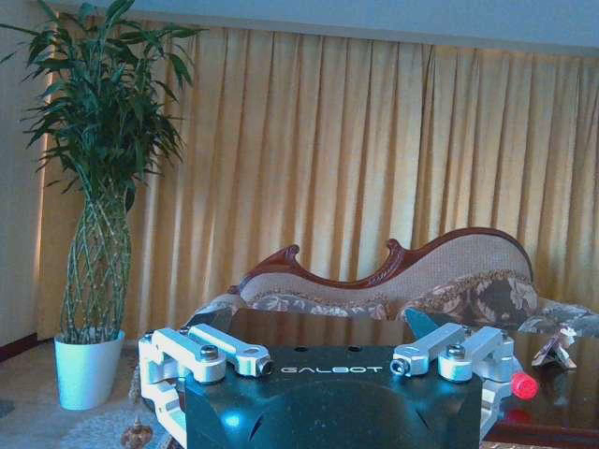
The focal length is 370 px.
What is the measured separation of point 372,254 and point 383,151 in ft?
2.44

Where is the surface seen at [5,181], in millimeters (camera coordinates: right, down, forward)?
(-1845, -288, 2276)

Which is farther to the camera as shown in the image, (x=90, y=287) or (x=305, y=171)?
(x=305, y=171)

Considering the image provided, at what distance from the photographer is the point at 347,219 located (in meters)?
2.62

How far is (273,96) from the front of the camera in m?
2.61

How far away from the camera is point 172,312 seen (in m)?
2.62

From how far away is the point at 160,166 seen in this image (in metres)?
2.61

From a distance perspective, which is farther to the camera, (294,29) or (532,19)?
(294,29)

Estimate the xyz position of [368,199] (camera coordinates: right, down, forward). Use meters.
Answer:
(0.481, -0.203, 2.622)

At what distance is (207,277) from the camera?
265.0 centimetres

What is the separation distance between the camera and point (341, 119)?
261.3 centimetres

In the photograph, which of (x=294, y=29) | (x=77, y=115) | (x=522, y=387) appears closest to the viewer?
(x=522, y=387)

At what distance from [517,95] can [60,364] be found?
3.33 m

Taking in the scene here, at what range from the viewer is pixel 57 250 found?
2584 millimetres

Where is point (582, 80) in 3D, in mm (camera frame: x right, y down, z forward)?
(2041, -1066, 2641)

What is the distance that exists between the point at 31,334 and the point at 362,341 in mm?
2789

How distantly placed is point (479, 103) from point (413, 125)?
1.752 ft

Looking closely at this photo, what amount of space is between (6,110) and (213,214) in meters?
1.40

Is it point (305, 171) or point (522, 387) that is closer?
point (522, 387)

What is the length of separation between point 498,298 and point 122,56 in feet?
7.58

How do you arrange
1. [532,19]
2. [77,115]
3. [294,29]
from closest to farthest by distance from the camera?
[77,115] → [532,19] → [294,29]

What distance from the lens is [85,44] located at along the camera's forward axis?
6.134 feet

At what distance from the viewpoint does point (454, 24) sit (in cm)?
222.7
